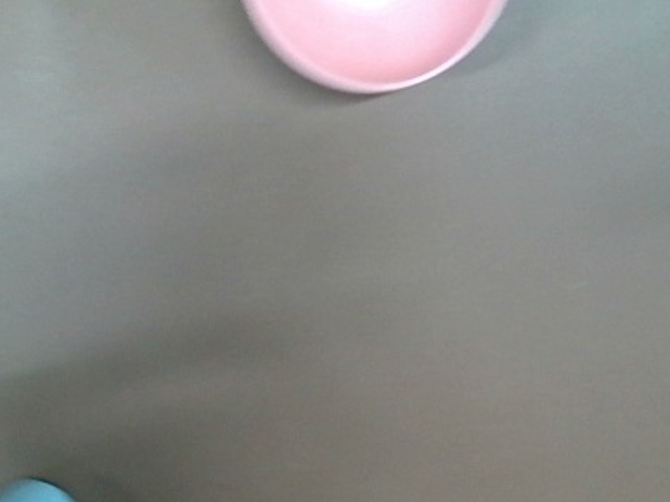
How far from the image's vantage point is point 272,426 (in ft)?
1.535

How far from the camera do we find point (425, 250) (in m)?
0.428

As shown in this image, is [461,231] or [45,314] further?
[45,314]

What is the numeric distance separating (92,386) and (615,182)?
0.373 metres

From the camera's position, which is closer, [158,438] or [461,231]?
[461,231]

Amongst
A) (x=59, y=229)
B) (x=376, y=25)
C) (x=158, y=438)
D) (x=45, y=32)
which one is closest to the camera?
(x=376, y=25)

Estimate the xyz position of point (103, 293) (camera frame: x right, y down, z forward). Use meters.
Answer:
(-0.156, 0.029, 0.448)

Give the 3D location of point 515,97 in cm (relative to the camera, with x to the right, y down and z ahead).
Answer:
(10.6, -9.0, 40.1)

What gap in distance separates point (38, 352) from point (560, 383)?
359 mm

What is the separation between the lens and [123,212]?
433mm

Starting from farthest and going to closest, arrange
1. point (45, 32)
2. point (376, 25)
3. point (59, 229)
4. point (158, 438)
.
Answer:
point (158, 438) > point (59, 229) > point (45, 32) > point (376, 25)

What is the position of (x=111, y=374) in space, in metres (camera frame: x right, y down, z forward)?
(-0.157, 0.087, 0.464)

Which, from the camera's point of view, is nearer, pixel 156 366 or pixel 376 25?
pixel 376 25

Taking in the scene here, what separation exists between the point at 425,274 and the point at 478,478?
0.159 metres

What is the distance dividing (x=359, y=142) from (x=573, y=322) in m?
0.182

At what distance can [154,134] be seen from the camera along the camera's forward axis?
41.9 centimetres

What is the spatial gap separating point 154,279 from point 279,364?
101 mm

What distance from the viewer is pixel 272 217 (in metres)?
0.428

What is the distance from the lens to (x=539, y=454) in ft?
1.515

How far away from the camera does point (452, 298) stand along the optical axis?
43.5cm

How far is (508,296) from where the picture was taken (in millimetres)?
433

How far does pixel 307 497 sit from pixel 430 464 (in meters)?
0.094

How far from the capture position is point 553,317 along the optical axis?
434mm
